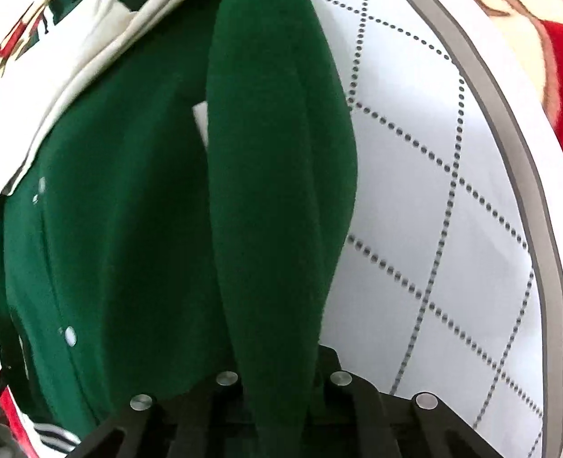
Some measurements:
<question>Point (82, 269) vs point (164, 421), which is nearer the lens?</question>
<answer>Point (164, 421)</answer>
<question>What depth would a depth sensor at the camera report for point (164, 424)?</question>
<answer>~2.2 inches</answer>
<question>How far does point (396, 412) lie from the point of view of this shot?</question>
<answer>~2.3 inches</answer>
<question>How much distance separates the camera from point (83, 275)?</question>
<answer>~4.9 inches</answer>
